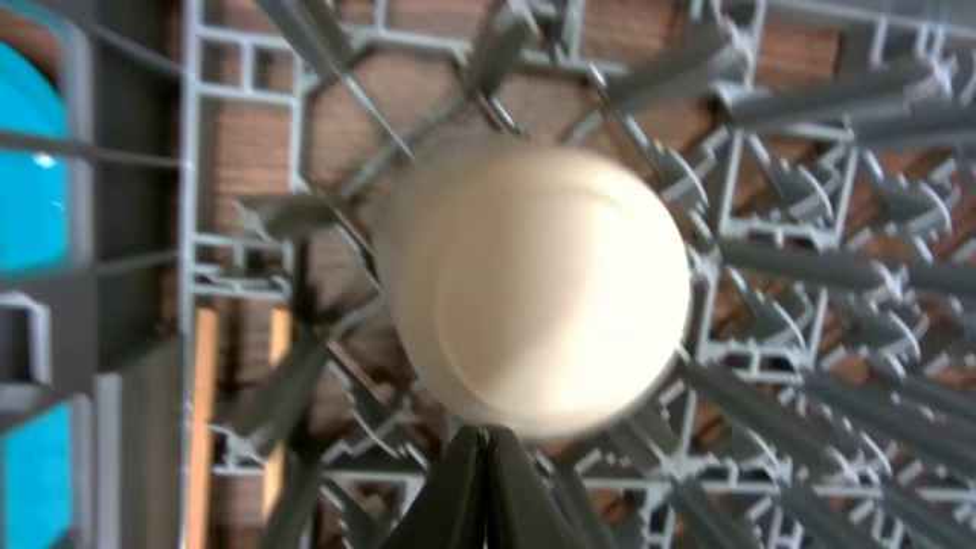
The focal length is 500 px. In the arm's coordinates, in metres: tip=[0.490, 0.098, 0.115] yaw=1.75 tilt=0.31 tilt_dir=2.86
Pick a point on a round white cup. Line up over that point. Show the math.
Round white cup: at (528, 282)
Spot straight below the gripper: (446, 318)
Gap right in the image ≈ 0.008 m
Gap up in the image ≈ 0.033 m
Image right, in the arm's axes = (cos(yaw), sin(yaw)) = (cos(1.75), sin(1.75)) = (-0.178, 0.984)
Image up, in the arm's axes = (-sin(yaw), cos(yaw)) = (-0.984, -0.178)
Move = gap right × image right + gap up × image up = 0.008 × (-0.178, 0.984) + 0.033 × (-0.984, -0.178) = (-0.034, 0.002) m
New position = tip + move = (0.490, 0.098) + (-0.034, 0.002) = (0.456, 0.100) m
Distance to move = √((-0.034)² + 0.002²) = 0.034 m
Lined up already (within 0.02 m)? 0.034 ≥ 0.02, so no
